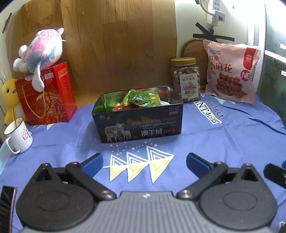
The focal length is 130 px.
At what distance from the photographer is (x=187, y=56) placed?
46.0cm

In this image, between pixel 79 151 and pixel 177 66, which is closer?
pixel 79 151

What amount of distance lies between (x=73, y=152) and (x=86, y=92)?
28.9 cm

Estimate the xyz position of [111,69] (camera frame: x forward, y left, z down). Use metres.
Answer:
(0.457, 0.130, -0.200)

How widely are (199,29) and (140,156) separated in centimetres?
51.5

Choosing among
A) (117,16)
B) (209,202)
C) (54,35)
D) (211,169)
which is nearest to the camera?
(209,202)

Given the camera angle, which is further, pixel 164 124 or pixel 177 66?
pixel 177 66

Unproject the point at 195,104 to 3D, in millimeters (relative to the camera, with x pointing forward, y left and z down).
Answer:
(440, -171, -65)

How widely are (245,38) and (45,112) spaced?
3.052 feet

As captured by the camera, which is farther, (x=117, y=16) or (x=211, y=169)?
(x=117, y=16)

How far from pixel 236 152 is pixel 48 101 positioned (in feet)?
1.853

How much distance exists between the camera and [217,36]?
42.5cm

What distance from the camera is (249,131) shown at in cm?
30.0

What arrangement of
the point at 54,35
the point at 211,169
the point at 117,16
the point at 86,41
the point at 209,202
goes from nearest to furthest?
1. the point at 209,202
2. the point at 211,169
3. the point at 54,35
4. the point at 117,16
5. the point at 86,41

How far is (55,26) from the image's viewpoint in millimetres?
303

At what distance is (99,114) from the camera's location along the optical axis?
0.887 ft

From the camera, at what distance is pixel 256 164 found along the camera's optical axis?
0.217 meters

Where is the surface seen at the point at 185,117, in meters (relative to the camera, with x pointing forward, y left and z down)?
(0.383, -0.116, -0.016)

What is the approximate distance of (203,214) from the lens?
44mm

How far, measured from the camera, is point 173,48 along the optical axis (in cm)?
43.9

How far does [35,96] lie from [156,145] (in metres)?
0.424

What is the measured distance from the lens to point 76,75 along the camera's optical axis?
17.40 inches

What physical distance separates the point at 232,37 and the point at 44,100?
0.807 m
